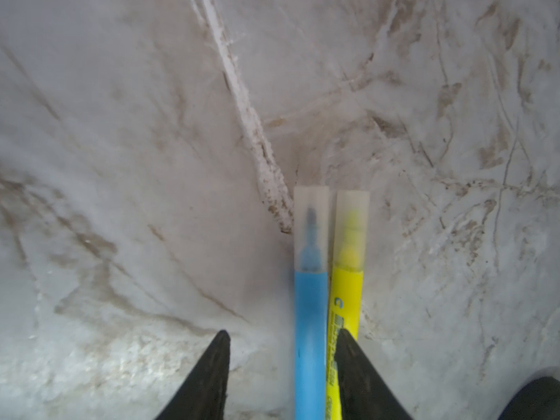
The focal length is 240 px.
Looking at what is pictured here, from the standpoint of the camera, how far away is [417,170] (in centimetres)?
13.0

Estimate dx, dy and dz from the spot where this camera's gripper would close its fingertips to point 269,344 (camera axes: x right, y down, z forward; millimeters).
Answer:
(-7, 12, 23)

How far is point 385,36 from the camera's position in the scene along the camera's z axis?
113 mm

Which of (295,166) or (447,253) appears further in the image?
(447,253)

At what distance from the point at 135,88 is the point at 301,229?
8.5 centimetres

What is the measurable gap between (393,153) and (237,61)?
8.7 cm

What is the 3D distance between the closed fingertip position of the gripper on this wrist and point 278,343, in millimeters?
27

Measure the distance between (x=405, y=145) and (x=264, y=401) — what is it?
0.478 ft

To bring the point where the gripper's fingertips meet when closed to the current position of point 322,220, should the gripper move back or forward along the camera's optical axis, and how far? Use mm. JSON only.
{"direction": "forward", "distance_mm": 21}

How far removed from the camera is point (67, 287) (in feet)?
0.29

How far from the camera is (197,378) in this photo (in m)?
0.07

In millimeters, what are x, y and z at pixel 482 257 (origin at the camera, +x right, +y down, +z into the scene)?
(137, 30, 157)

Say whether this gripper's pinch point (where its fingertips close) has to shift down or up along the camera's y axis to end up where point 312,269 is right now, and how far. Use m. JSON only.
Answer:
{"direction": "up", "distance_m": 0.025}

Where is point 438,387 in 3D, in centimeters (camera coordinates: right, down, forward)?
(11.0, 11.5, 16.1)

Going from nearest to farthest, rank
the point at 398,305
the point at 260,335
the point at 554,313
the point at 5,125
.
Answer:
the point at 5,125 → the point at 260,335 → the point at 398,305 → the point at 554,313

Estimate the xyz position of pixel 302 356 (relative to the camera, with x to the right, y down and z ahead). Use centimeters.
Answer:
(1.0, 6.4, 11.0)

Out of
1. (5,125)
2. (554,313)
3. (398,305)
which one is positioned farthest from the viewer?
(554,313)

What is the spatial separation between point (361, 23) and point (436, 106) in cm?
5.9

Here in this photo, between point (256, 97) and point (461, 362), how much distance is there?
0.693 feet

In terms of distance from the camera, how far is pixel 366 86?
114mm

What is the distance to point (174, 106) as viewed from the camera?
0.09m

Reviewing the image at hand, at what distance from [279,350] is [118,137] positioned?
0.11 m

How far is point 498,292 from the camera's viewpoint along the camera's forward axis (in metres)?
0.17

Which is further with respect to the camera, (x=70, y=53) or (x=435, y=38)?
(x=435, y=38)

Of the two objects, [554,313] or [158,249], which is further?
[554,313]

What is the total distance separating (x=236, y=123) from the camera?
99mm

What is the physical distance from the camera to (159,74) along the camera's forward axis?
0.09 metres
